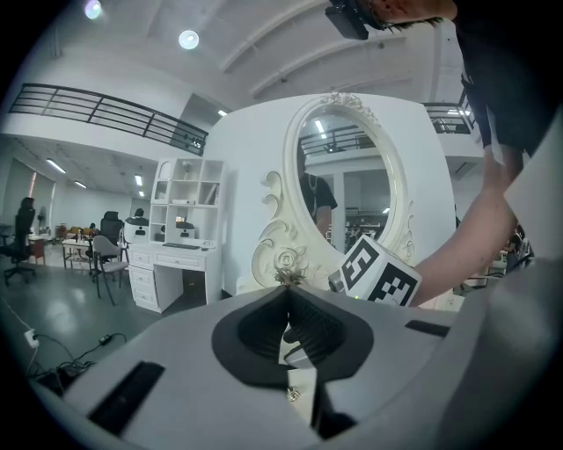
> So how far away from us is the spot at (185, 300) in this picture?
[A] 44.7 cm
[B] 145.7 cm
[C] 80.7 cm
[B] 145.7 cm
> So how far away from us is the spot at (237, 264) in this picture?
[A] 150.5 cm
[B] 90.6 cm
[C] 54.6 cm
[A] 150.5 cm
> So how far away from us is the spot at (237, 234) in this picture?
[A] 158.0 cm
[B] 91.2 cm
[A] 158.0 cm
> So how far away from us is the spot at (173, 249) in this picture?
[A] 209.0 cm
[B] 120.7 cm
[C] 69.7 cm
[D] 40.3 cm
[B] 120.7 cm
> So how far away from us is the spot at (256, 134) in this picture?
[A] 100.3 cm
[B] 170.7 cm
[B] 170.7 cm
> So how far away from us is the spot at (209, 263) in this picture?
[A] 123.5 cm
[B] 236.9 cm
[A] 123.5 cm
